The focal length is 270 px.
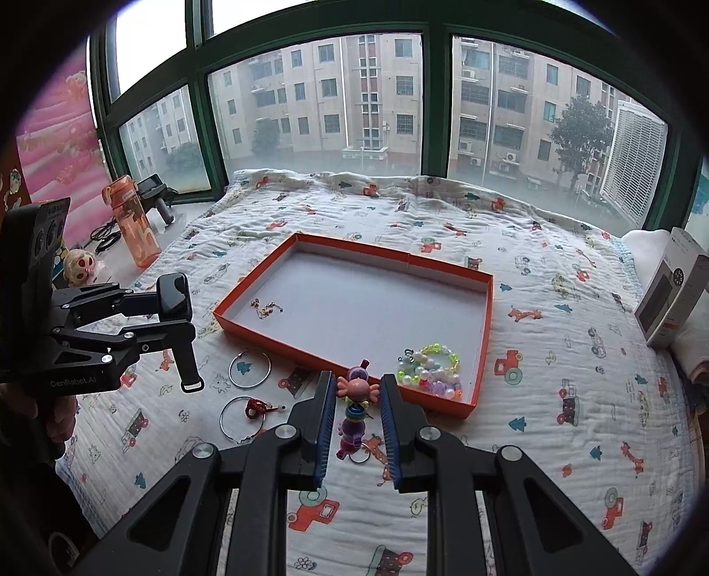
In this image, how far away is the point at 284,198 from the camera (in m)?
0.575

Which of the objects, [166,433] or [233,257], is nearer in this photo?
[166,433]

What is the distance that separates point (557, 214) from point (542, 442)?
502 mm

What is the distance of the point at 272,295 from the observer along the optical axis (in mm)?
356

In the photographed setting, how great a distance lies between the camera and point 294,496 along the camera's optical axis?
18.0 centimetres

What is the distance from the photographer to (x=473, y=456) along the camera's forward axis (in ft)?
0.218

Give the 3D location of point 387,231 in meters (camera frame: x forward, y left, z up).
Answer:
(0.452, -0.055, 0.128)

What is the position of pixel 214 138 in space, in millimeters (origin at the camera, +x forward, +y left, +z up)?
(593, 404, 481)

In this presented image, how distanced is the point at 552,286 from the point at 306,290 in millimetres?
369

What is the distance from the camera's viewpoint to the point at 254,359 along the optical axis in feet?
0.934

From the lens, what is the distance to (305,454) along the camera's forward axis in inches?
2.69

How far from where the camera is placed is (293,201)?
0.557m

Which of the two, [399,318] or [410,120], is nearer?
[399,318]

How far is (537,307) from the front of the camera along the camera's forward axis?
313 mm

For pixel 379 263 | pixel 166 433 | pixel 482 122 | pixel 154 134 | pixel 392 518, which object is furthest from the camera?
pixel 154 134

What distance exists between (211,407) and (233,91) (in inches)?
29.03

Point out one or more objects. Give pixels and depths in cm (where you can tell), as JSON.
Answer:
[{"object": "colourful candy-bead bracelet", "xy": [354, 390]}, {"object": "grey box", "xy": [669, 301]}, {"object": "pastel bead bracelet", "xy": [430, 368]}, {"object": "orange water bottle", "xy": [135, 222]}, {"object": "printed bedspread", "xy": [554, 399], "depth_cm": 21.9}, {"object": "thin gold chain", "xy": [265, 309]}]

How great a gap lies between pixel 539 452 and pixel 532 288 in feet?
0.790
